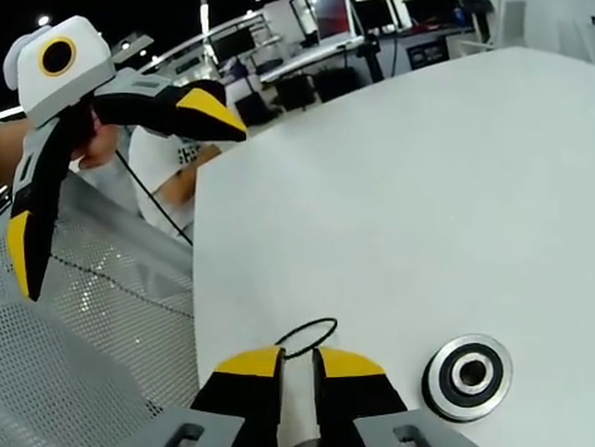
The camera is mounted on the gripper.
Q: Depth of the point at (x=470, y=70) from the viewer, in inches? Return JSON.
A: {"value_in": 18.0}
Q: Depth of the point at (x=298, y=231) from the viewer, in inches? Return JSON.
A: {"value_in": 9.4}
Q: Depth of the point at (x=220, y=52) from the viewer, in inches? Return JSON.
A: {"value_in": 100.3}
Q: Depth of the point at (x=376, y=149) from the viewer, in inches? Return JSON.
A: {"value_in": 12.1}
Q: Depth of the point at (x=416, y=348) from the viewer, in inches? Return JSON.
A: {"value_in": 4.9}
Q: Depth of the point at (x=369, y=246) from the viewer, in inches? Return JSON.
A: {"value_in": 7.7}
